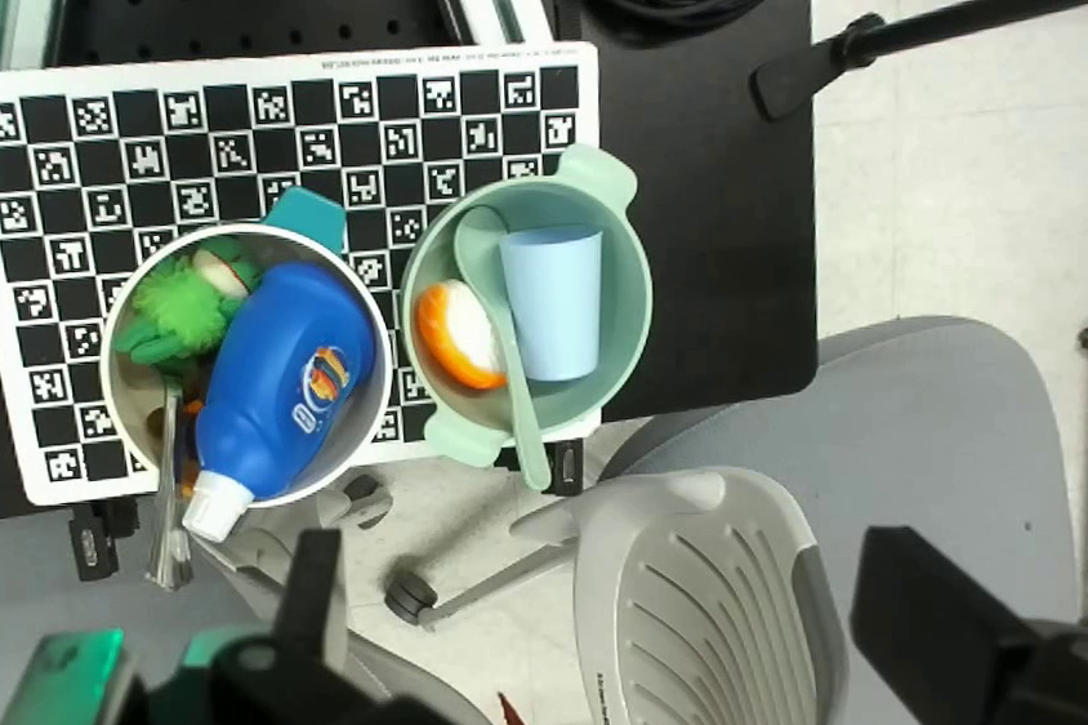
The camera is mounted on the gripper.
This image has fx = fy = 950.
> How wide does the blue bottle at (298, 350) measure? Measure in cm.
Just about 6.6 centimeters.
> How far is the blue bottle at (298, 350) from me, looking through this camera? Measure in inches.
I'd say 18.2 inches.
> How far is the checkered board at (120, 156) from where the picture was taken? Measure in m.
It's about 0.498 meters away.
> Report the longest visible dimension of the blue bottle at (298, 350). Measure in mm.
142 millimeters end to end.
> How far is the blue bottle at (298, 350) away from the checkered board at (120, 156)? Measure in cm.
I get 14.9 centimeters.
